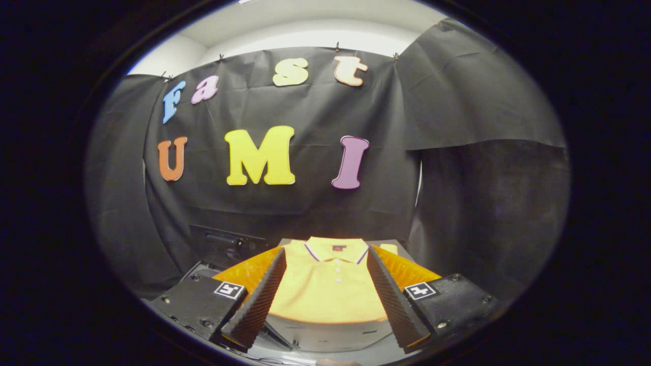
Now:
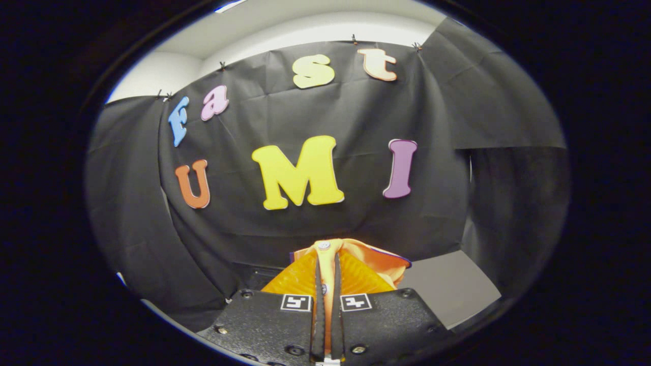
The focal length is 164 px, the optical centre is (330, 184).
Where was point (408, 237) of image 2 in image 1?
[353, 228]
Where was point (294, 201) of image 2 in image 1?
[253, 179]
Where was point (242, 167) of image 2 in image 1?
[215, 146]
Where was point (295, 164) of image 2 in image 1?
[258, 147]
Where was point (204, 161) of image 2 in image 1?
[185, 138]
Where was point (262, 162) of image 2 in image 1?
[231, 142]
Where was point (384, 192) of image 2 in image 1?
[333, 182]
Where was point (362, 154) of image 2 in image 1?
[315, 145]
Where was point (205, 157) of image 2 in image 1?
[186, 135]
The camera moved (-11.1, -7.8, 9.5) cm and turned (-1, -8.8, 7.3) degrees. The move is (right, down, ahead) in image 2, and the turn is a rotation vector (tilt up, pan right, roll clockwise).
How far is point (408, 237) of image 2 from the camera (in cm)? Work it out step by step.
Match in image 1: (353, 228)
Lens distortion: too large to triangulate
Depth ≈ 72.6 cm
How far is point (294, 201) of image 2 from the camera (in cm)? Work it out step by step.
Match in image 1: (253, 179)
Lens distortion: too large to triangulate
Depth ≈ 68.6 cm
